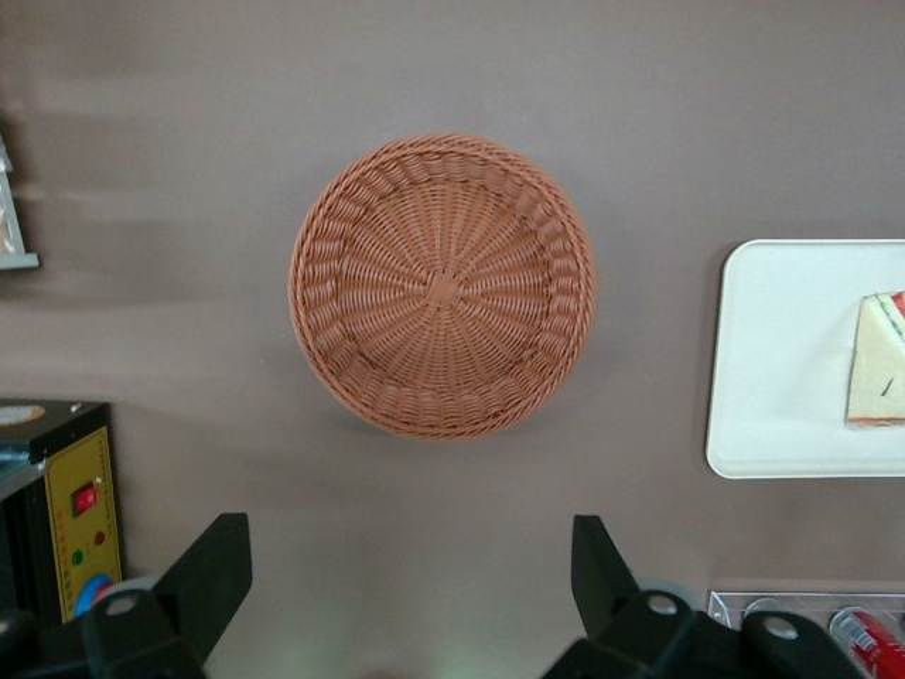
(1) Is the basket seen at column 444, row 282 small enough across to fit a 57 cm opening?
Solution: yes
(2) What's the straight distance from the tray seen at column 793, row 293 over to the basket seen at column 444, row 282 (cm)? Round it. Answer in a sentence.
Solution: The straight-line distance between the tray seen at column 793, row 293 and the basket seen at column 444, row 282 is 37 cm.
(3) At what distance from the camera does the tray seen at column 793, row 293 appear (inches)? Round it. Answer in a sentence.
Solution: The distance between the lens and the tray seen at column 793, row 293 is 23 in.
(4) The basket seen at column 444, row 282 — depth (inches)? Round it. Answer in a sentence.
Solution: In camera coordinates, the basket seen at column 444, row 282 has a depth of 22 in.
